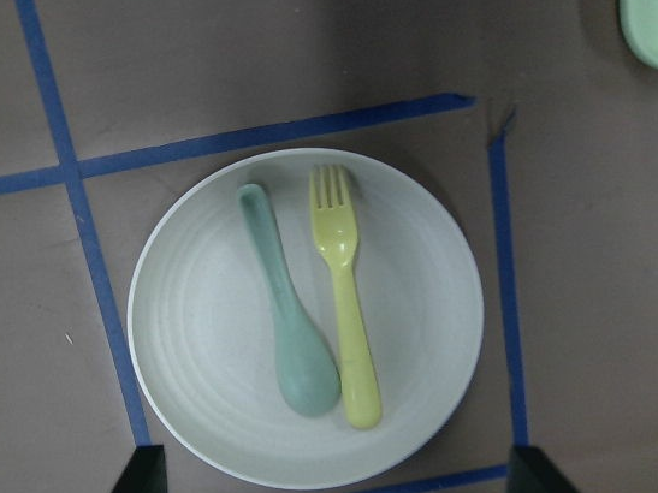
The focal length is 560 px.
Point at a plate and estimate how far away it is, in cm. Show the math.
Location: (201, 344)
Edges: (128, 318), (482, 318)
Size in the image = 482 - 128 = 354 px
Physical size: about 20.6 cm
Distance from the camera = focal length * physical size / size in the image = 560 * 20.6 / 354 = 32.6 cm
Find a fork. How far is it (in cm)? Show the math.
Location: (332, 217)
Edges: (324, 165), (368, 429)
Size in the image = sqrt((368 - 324)^2 + (429 - 165)^2) = 268 px
Physical size: about 16.4 cm
Distance from the camera = focal length * physical size / size in the image = 560 * 16.4 / 268 = 34.3 cm
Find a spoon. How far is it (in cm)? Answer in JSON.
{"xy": [308, 380], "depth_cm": 35.6}
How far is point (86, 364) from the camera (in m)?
0.351
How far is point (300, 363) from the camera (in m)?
0.353
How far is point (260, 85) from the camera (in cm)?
31.2
